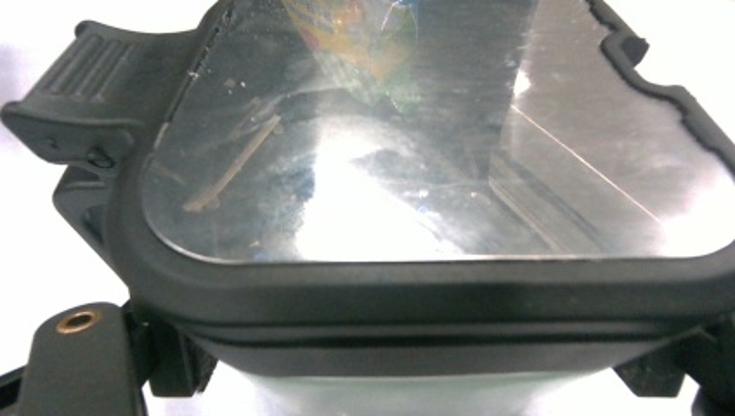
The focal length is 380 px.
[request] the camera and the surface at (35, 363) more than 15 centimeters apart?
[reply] nope
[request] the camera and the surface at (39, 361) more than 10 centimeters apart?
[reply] nope
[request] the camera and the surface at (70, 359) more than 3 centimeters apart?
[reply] yep
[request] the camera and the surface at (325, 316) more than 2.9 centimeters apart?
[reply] yep
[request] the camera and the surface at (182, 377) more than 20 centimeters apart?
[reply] nope
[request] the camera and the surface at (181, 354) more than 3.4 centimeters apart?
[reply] yep
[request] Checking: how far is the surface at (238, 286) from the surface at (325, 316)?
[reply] 1.4 centimeters
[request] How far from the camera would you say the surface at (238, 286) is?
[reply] 5.6 centimeters
